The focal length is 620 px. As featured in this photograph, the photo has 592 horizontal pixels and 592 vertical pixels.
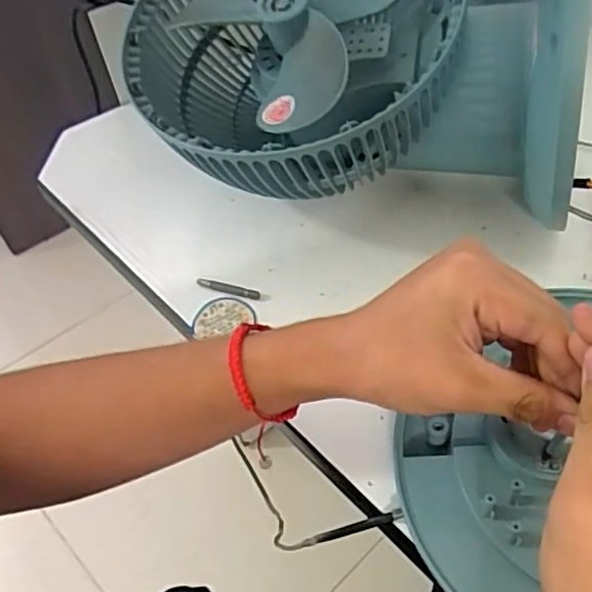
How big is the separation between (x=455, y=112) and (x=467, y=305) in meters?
0.229

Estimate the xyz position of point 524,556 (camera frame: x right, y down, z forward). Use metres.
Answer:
(0.119, 0.135, 0.302)

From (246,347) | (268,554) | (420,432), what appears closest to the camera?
(246,347)

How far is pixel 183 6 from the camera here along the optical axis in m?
0.537

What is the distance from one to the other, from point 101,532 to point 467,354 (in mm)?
1047

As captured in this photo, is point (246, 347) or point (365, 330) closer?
point (365, 330)

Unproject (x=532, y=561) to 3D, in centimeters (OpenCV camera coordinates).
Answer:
(12.3, 13.7, 30.0)

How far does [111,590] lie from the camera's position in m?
1.102

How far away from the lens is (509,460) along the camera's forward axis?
1.082 ft

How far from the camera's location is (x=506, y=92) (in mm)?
418

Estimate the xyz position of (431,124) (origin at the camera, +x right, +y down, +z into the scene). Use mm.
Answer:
(105, -128, 452)

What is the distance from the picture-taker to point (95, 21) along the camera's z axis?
58.8 centimetres

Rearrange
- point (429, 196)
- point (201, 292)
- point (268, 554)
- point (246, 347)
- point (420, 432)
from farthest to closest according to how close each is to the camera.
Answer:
1. point (268, 554)
2. point (429, 196)
3. point (201, 292)
4. point (420, 432)
5. point (246, 347)

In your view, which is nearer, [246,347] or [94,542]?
[246,347]

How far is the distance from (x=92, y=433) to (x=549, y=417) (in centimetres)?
23.4

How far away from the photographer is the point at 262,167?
1.402 feet

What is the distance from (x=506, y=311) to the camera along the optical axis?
0.259 m

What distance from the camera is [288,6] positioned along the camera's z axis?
1.486 ft

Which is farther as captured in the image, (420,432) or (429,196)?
(429,196)

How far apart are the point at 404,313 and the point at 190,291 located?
0.774 ft

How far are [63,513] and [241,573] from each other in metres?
0.334

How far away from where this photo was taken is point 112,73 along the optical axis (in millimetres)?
624

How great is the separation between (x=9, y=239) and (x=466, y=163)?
48.32 inches
